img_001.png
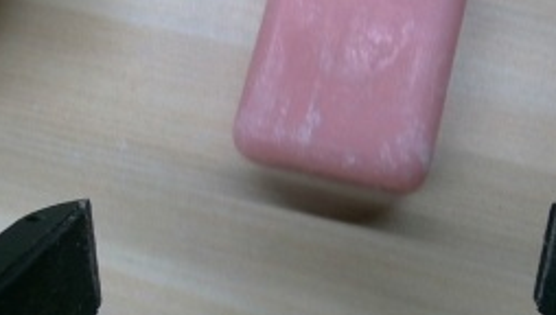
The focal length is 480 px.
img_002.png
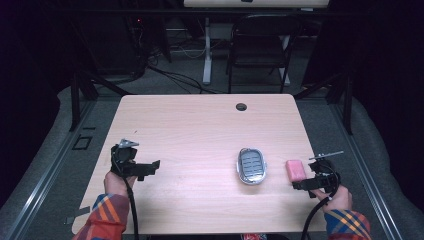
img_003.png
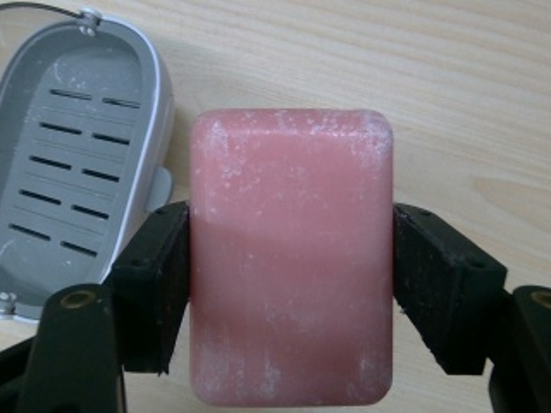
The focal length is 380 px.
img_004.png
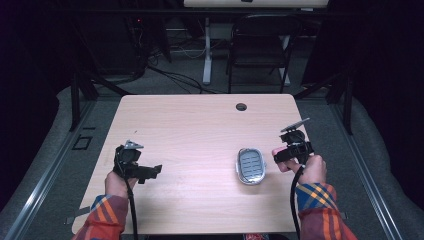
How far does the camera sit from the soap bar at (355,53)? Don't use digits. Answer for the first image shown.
five inches
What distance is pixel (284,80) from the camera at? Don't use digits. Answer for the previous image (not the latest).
eight inches
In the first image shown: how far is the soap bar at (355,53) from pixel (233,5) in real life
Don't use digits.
two inches
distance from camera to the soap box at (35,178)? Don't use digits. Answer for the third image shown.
seven inches
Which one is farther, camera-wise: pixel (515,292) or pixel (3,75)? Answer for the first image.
pixel (3,75)
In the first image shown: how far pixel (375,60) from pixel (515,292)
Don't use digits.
three inches
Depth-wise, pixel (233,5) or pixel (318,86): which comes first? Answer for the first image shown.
pixel (318,86)
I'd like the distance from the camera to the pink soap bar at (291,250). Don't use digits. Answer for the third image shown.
three inches
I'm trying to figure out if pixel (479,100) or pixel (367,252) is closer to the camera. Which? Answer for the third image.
pixel (367,252)
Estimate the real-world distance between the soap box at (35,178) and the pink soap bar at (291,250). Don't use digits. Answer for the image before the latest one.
six inches
